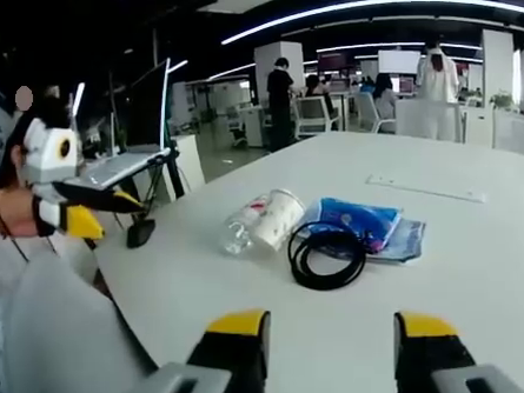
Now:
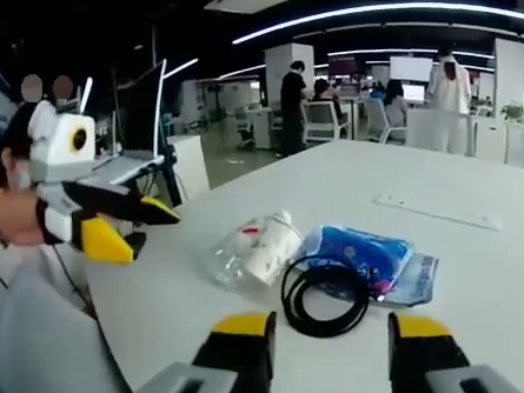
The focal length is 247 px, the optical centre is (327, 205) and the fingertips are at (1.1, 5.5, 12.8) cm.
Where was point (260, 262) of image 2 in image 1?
[268, 229]
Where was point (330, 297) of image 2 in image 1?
[330, 257]
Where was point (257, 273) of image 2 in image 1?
[266, 238]
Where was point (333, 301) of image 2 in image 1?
[334, 261]
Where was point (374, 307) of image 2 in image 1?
[370, 264]
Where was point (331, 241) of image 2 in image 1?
[329, 211]
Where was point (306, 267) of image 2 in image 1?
[308, 234]
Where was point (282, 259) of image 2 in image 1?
[287, 225]
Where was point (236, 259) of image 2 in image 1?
[244, 232]
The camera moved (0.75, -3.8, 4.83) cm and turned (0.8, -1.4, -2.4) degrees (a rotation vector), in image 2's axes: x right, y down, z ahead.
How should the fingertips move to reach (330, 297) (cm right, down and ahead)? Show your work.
Same point in image 1: (330, 257)
Lens distortion: too large to triangulate
Depth by eye ≈ 31.3 cm
Right of the camera ≈ 0.4 cm
Down from the camera ≈ 12.2 cm
Offset = (right, down, depth) − fingertips = (0.4, 12.2, 31.3) − (1.1, 5.5, 12.8) = (-0.7, 6.7, 18.5) cm
Would closing now pinch that exact spot? no
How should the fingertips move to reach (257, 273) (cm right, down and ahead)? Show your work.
Same point in image 1: (266, 238)
Lens distortion: too large to triangulate
Depth by eye ≈ 29.7 cm
Right of the camera ≈ -8.9 cm
Down from the camera ≈ 8.7 cm
Offset = (right, down, depth) − fingertips = (-8.9, 8.7, 29.7) − (1.1, 5.5, 12.8) = (-10.0, 3.2, 16.9) cm
Would closing now pinch that exact spot? no
